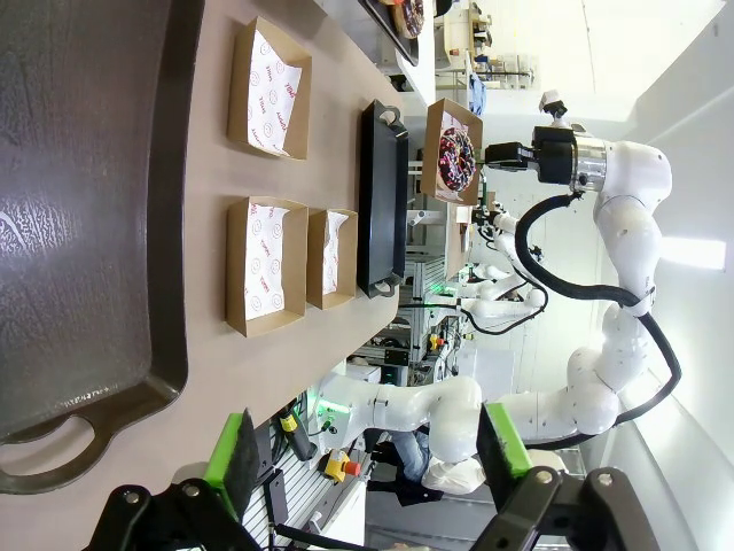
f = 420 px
How far apart are pixel [193, 392] and pixel [583, 32] in real space, point to point? Answer: It's about 5313 mm.
How far apart are pixel [87, 413] and pixel [221, 194] in real space, point to point? Answer: It's about 245 mm.
How far apart are pixel [713, 256] and pixel [346, 203] in real space, point to point? Answer: It's about 2569 mm.
